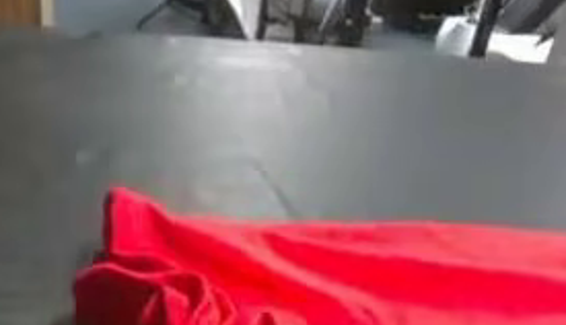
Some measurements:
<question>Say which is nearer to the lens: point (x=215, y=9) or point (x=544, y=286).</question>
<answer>point (x=544, y=286)</answer>
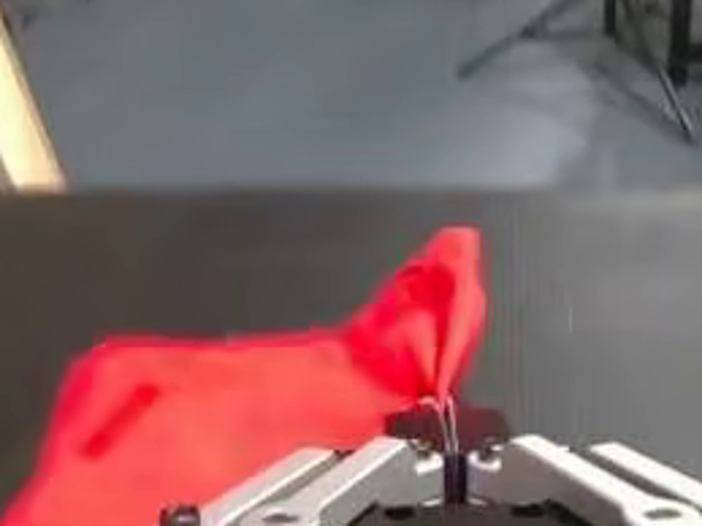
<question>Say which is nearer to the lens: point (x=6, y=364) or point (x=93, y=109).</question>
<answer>point (x=6, y=364)</answer>
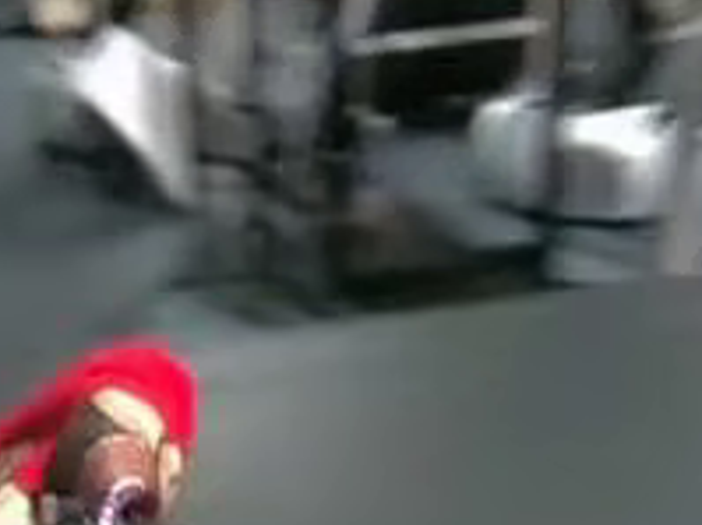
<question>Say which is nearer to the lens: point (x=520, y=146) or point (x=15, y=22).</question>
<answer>point (x=520, y=146)</answer>
